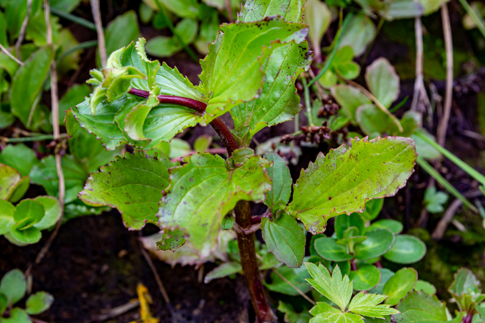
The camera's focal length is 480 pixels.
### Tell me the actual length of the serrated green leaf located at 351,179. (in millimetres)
46 mm

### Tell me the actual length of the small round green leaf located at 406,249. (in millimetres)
18 mm

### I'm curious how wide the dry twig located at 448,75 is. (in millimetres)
3 mm

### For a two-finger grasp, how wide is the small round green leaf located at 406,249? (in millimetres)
12 mm

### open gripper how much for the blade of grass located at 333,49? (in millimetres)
3 mm

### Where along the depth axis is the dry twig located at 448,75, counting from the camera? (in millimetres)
263 mm

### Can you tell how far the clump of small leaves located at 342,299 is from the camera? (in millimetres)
162 mm

